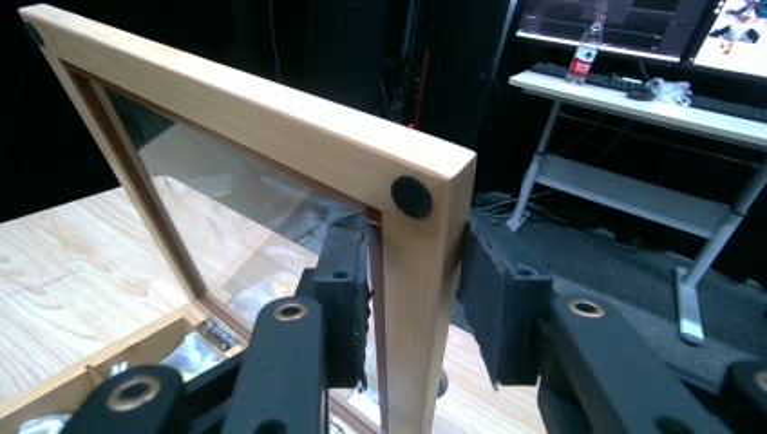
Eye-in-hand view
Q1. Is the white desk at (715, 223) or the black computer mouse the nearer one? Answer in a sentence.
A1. Of the white desk at (715, 223) and the black computer mouse, the lower depth value goes to the black computer mouse.

